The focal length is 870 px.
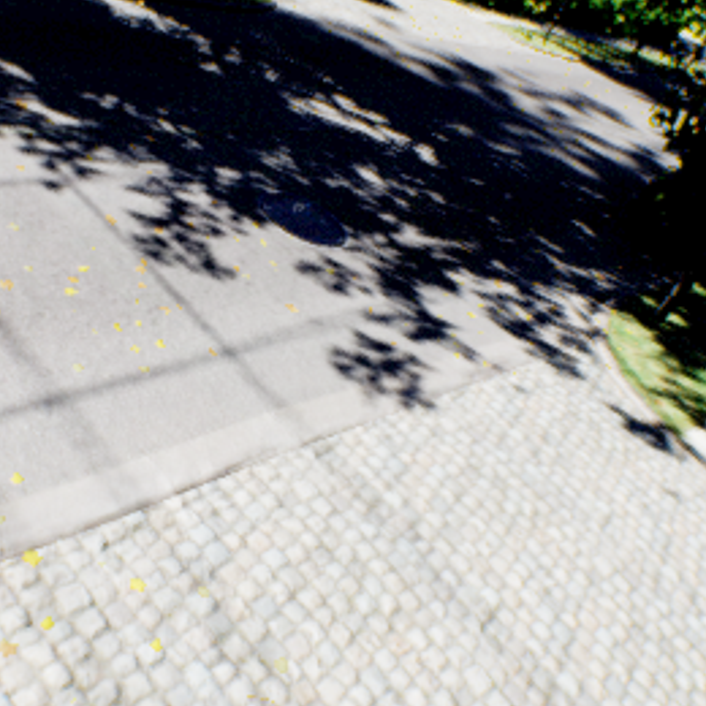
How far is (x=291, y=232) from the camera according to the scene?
985 cm

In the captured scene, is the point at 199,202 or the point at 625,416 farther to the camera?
the point at 625,416

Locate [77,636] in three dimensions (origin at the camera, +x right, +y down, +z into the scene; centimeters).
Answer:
(-153, 154, 466)

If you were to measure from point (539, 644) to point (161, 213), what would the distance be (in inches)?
207

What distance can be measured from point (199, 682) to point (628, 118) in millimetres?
23342

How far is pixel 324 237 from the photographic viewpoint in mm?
10142

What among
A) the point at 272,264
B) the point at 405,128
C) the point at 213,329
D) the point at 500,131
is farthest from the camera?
the point at 500,131

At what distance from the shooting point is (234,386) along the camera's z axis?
23.3 ft

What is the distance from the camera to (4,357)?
19.8ft

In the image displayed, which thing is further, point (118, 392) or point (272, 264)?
point (272, 264)

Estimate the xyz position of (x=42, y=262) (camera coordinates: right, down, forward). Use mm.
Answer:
(-2702, -797, 7136)

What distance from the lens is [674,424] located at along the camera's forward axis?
10.4 m

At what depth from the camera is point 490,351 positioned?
9837mm

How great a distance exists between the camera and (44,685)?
4.36 m

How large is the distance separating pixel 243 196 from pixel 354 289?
1776 millimetres

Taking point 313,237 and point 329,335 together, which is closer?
point 329,335

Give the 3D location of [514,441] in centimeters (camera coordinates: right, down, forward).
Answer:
(142, 79, 854)

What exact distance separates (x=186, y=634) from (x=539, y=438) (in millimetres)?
4704

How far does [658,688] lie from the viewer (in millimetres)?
6874

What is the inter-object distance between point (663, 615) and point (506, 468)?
1610 mm

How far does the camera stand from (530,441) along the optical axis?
8.68 meters

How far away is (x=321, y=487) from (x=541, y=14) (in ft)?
102

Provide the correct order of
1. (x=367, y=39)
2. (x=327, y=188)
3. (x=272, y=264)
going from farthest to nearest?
(x=367, y=39), (x=327, y=188), (x=272, y=264)
